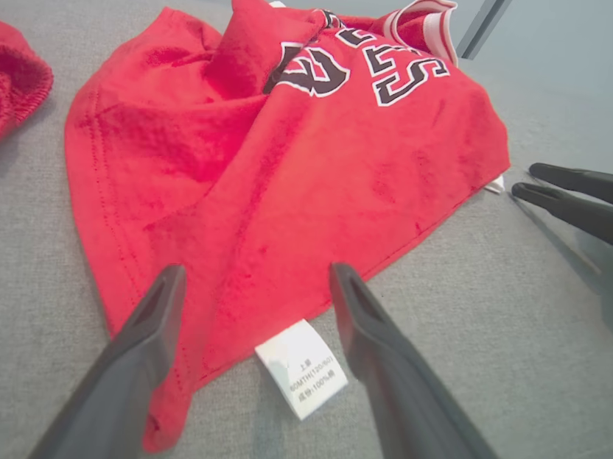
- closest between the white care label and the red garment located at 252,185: The white care label.
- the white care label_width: 1.0 inches.
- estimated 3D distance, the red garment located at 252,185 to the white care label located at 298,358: 3.4 inches.
